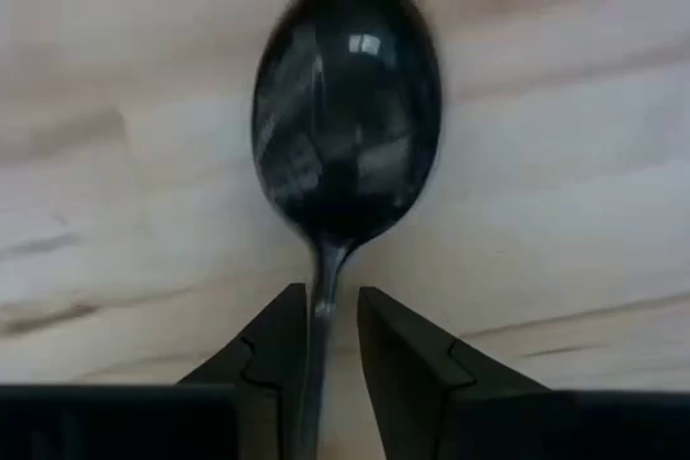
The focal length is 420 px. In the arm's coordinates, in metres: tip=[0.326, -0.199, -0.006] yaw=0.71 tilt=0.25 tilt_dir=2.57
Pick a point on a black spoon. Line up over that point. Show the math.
Black spoon: at (346, 116)
Where the gripper would land: (335, 302)
Offset right in the image ≈ 0.002 m
Offset up in the image ≈ 0.046 m
Image right, in the arm's axes = (cos(yaw), sin(yaw)) = (cos(0.71), sin(0.71)) = (0.758, 0.652)
Image up, in the arm's axes = (-sin(yaw), cos(yaw)) = (-0.652, 0.758)
Move = offset right × image right + offset up × image up = 0.002 × (0.758, 0.652) + 0.046 × (-0.652, 0.758) = (-0.028, 0.036) m
Target = tip + move = (0.326, -0.199) + (-0.028, 0.036) = (0.298, -0.163) m
Length of the move = √((-0.028)² + 0.036²) = 0.046 m
Lined up already (within 0.02 m)? 0.046 ≥ 0.02, so no
